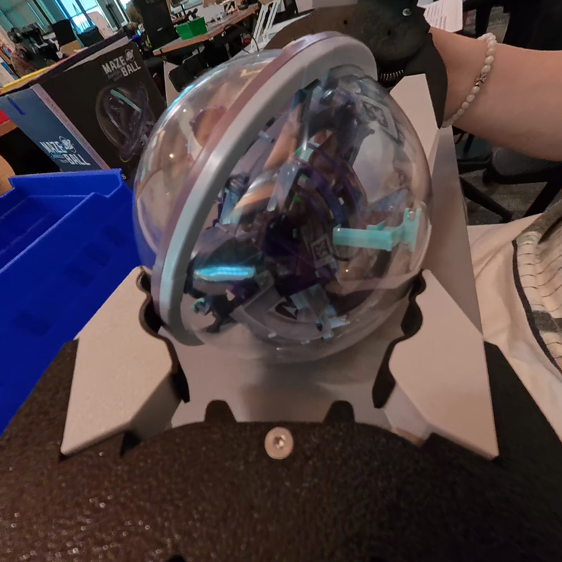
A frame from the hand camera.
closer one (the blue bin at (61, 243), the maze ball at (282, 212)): The maze ball
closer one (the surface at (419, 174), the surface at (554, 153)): The surface at (419, 174)
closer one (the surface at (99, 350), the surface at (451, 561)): The surface at (451, 561)
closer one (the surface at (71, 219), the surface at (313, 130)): The surface at (313, 130)
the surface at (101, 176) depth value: 0.231m
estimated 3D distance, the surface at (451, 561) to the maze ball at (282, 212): 0.085m
